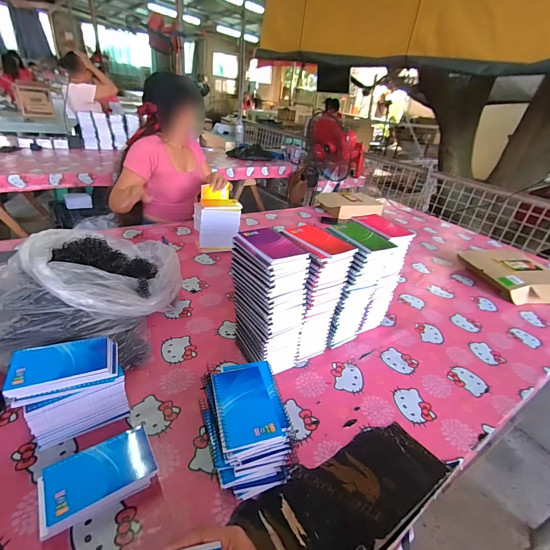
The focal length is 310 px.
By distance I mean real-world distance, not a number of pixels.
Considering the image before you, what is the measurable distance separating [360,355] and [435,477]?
0.943 ft

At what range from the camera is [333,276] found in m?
0.623

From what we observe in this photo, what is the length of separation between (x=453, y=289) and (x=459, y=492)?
1010 millimetres

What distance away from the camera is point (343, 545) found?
0.439m

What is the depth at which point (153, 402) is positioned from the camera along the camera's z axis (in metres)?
0.593

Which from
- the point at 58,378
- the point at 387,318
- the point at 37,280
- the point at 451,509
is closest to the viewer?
the point at 58,378

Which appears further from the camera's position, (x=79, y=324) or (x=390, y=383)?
(x=390, y=383)

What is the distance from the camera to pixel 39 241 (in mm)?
605

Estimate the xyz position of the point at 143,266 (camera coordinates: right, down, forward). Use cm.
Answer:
(-35.3, -2.3, 83.7)

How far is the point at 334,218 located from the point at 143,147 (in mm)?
953

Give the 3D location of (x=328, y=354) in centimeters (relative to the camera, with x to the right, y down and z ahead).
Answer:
(13.1, 19.5, 76.2)

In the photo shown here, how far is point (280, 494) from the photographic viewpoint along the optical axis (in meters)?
0.483

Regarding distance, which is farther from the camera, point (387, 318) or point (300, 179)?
point (300, 179)

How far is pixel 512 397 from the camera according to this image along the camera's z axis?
2.397ft

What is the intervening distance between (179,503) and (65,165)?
2.328 m

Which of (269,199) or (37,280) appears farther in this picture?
(269,199)

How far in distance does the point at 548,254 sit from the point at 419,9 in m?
1.749

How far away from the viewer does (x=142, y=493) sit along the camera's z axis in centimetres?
46.2

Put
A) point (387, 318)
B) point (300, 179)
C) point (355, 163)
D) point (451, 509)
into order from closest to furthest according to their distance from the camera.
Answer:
1. point (387, 318)
2. point (451, 509)
3. point (355, 163)
4. point (300, 179)

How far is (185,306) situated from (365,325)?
494 millimetres

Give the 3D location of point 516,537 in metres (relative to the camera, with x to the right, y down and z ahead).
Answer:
(1.058, 1.151, 1.362)

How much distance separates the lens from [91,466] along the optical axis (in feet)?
1.455

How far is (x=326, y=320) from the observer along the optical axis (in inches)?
27.99
